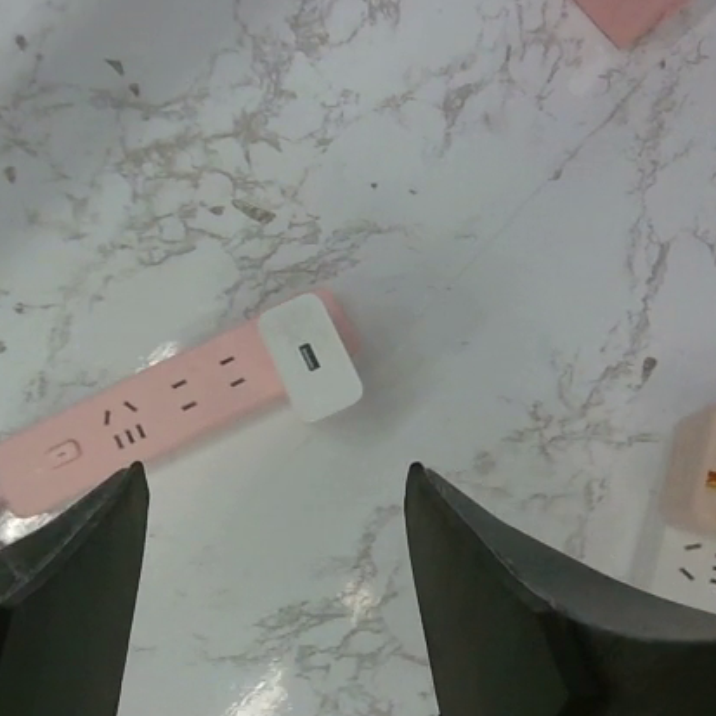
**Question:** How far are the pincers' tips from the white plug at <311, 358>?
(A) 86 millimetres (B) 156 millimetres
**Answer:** B

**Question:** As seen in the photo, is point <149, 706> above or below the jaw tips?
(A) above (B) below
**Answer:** B

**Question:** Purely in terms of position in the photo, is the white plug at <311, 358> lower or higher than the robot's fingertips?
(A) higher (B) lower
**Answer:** A

